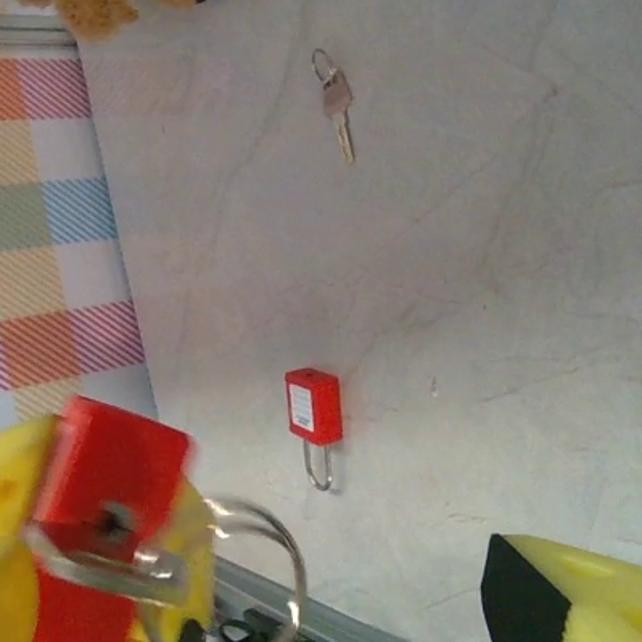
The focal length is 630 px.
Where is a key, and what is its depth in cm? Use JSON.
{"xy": [338, 98], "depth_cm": 37.1}
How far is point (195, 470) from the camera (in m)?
0.712
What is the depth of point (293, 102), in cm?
41.4
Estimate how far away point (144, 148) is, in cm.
67.7
